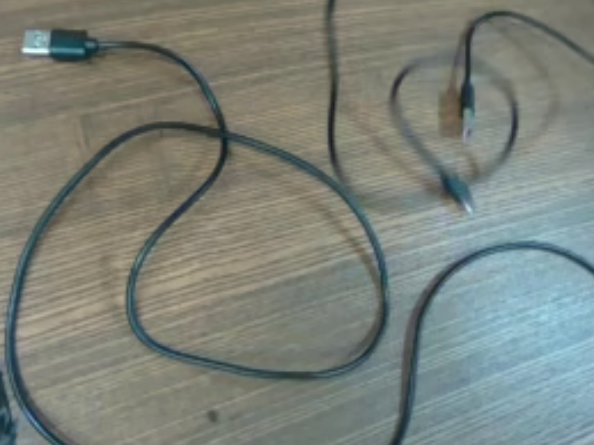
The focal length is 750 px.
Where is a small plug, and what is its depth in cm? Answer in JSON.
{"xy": [65, 44], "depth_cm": 36.0}
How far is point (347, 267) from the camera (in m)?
0.385
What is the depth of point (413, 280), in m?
0.397
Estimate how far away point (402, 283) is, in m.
0.394
